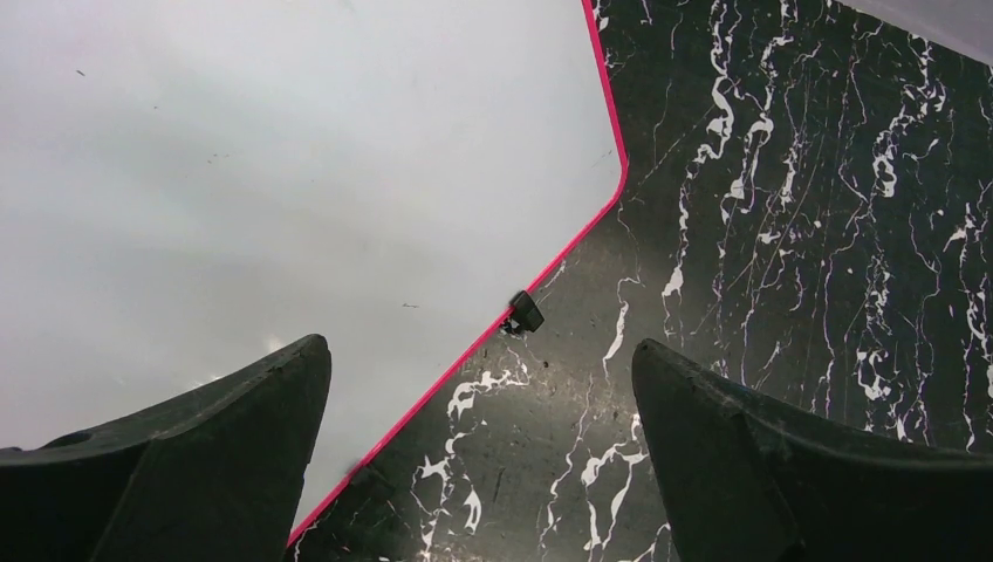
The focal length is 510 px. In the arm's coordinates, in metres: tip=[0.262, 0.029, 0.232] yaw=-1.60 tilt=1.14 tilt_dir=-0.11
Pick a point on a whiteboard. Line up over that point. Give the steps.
Whiteboard: at (308, 219)
Spot straight below the gripper: (433, 384)
Error right in the picture ~ -0.066 m
Error up in the picture ~ 0.063 m
Picture right, in the arm's axes = (cos(yaw), sin(yaw)) = (cos(-1.60), sin(-1.60)) = (-0.029, -1.000)
Picture up, in the arm's axes = (-sin(yaw), cos(yaw)) = (1.000, -0.029)
Move = error right * picture right + error up * picture up = -0.066 * (-0.029, -1.000) + 0.063 * (1.000, -0.029) = (0.065, 0.064) m
Target = tip + move = (0.262, 0.029) + (0.065, 0.064) = (0.327, 0.093) m
Distance to move = sqrt(0.065**2 + 0.064**2) = 0.091 m
Lined up before moving (within 0.02 m)? 0.091 >= 0.02, so no
